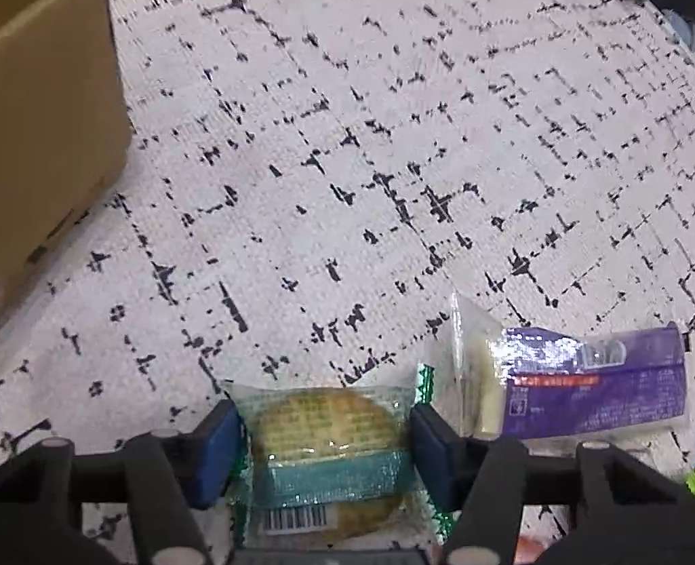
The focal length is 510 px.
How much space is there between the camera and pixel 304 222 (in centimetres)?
19.2

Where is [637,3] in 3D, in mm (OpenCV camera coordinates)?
(255, -244, 337)

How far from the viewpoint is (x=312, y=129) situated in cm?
20.9

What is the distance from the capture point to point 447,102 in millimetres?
235

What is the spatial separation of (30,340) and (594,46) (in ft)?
1.196

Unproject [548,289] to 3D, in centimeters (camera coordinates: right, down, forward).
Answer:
(8.8, 0.3, 21.0)

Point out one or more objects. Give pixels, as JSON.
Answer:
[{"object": "teal band", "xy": [326, 481]}]

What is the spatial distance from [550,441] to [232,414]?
0.116 m

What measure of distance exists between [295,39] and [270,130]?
0.196ft

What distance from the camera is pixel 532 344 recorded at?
0.531 feet

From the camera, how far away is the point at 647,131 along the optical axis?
0.901 ft

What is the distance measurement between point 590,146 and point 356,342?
17.8cm

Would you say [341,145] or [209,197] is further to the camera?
[341,145]

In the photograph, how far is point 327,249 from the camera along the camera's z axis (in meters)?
0.191

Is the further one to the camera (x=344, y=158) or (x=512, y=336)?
(x=344, y=158)

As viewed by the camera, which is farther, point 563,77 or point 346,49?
point 563,77

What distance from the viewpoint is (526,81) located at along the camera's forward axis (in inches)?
10.19

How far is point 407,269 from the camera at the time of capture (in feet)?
0.643
